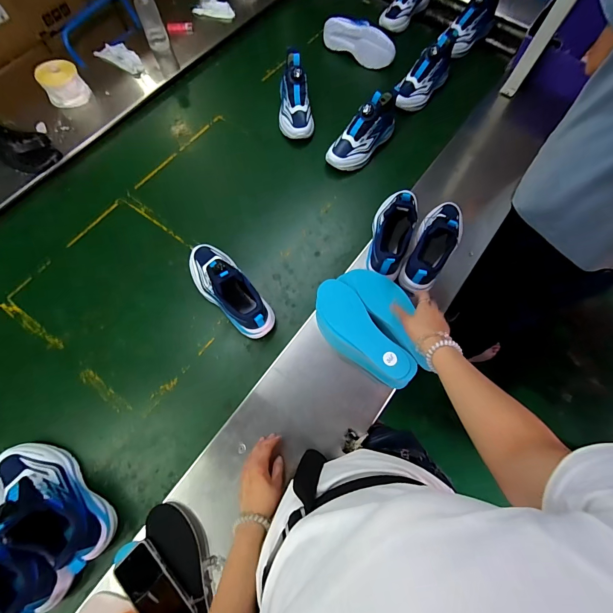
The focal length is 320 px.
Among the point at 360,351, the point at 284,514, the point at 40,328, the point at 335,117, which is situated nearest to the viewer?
the point at 284,514

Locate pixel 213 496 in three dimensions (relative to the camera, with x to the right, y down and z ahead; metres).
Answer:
(-0.174, 0.356, 0.604)

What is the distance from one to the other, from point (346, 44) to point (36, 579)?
143.6 centimetres

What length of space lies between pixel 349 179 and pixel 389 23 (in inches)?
22.75

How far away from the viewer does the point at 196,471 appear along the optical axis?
2.011 feet

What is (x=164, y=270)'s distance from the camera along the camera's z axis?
76.8cm

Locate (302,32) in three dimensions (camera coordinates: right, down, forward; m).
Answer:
(-0.015, -0.904, 1.063)

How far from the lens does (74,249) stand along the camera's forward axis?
0.795 metres

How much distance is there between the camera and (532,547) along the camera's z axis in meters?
0.171

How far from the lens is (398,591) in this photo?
188mm

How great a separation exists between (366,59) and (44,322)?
1.139 meters

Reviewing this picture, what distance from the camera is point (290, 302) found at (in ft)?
2.483

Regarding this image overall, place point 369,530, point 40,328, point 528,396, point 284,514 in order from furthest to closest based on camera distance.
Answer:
1. point 528,396
2. point 40,328
3. point 284,514
4. point 369,530

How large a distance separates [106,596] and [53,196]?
86.8cm

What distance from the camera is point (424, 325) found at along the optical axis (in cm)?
56.0

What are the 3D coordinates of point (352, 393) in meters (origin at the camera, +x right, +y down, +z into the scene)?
(0.095, 0.180, 0.667)

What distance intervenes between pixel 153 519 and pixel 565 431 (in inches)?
57.90

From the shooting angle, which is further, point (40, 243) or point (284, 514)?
point (40, 243)

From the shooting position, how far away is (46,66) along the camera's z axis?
2.740ft

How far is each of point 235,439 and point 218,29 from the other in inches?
48.43

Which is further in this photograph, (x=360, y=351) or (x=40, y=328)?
(x=40, y=328)

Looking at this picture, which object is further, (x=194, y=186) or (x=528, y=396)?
(x=528, y=396)

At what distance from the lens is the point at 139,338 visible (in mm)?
731
